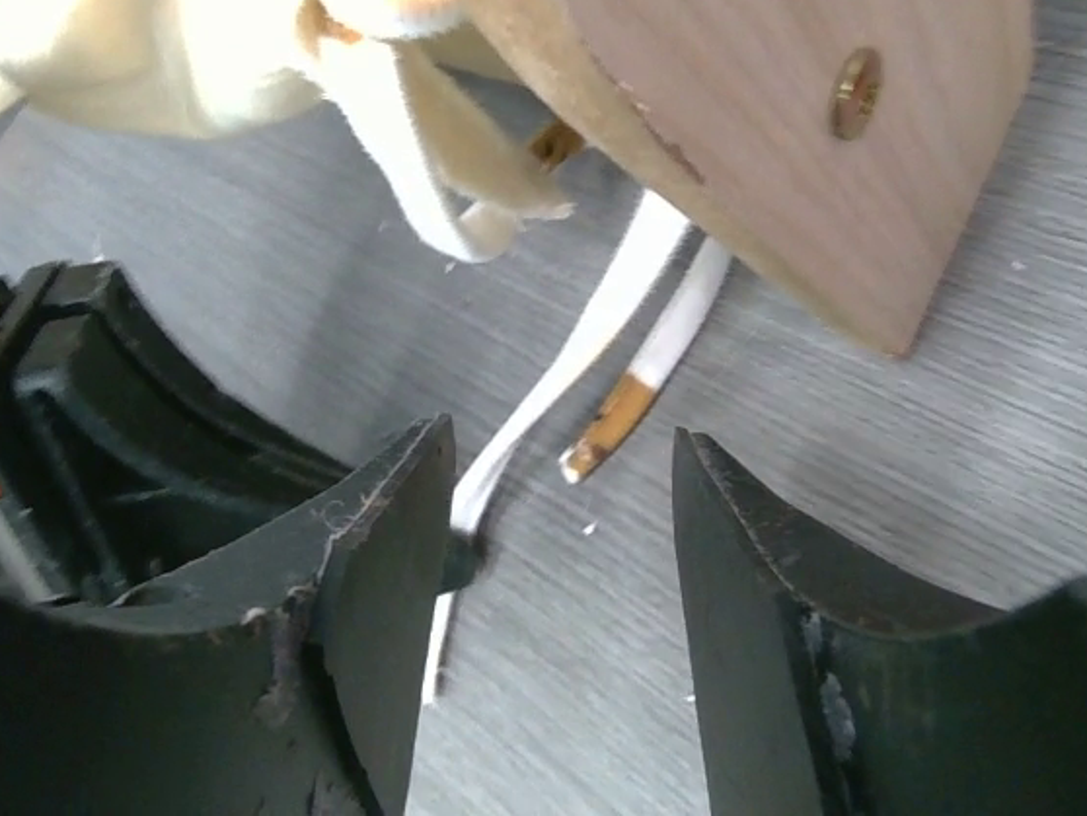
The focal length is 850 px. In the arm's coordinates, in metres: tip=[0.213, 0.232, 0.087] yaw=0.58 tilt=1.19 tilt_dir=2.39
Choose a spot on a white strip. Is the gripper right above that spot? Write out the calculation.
White strip: pixel (636, 279)
Where the gripper would land: (716, 481)
Error right in the picture ≈ -0.010 m
Error up in the picture ≈ 0.048 m
Picture right, in the arm's axes = (cos(yaw), sin(yaw)) = (cos(0.58), sin(0.58)) = (0.836, 0.548)
Picture up, in the arm's axes = (-sin(yaw), cos(yaw)) = (-0.548, 0.836)
Move = error right × picture right + error up × picture up = -0.010 × (0.836, 0.548) + 0.048 × (-0.548, 0.836) = (-0.035, 0.035) m
New position = tip + move = (0.213, 0.232) + (-0.035, 0.035) = (0.178, 0.267) m
Length of the move = √((-0.035)² + 0.035²) = 0.049 m
Lined up (within 0.02 m)? 0.049 ≥ 0.02, so no
